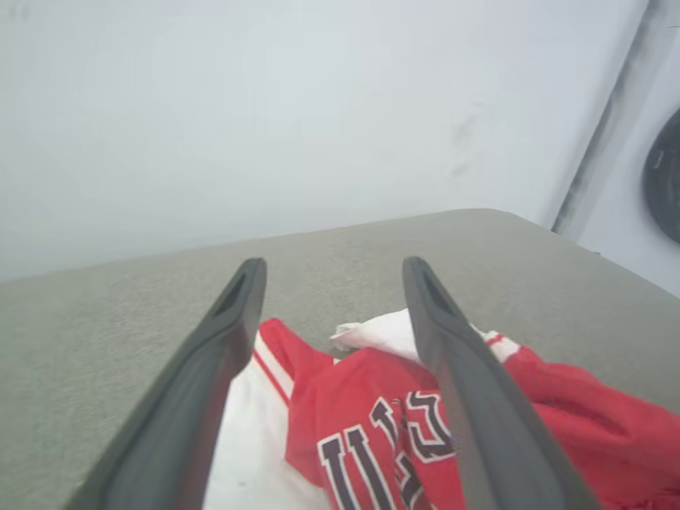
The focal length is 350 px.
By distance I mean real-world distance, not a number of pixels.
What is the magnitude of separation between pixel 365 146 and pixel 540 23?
18.10 inches

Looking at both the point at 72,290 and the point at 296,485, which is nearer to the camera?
the point at 296,485

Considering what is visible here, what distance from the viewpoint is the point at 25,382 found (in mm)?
238

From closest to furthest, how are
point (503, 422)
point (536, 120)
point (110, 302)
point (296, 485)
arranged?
point (503, 422) < point (296, 485) < point (110, 302) < point (536, 120)

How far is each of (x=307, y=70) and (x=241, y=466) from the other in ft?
1.718

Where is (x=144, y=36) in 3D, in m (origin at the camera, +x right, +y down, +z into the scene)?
(-0.246, -0.275, 0.422)

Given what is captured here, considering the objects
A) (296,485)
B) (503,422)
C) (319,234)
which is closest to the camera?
(503,422)

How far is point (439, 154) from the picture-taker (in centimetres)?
72.5

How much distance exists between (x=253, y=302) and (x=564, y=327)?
36.5cm

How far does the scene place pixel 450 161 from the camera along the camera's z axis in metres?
0.747

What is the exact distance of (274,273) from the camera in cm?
38.0

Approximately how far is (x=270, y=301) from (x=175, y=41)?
0.369 m

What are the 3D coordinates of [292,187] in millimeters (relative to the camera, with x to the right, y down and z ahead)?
(-85, -120, 613)

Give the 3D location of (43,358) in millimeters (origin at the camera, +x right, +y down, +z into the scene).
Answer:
(-222, 78, 258)

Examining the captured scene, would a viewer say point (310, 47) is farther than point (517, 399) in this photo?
Yes

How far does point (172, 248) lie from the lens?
571 mm

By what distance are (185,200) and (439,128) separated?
0.496 m

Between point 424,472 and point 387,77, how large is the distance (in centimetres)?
59.2

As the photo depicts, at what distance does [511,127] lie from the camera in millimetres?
781

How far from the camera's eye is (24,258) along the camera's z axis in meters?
0.484

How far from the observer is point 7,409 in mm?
219

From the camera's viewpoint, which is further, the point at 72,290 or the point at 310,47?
the point at 310,47

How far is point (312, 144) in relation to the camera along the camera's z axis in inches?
23.30
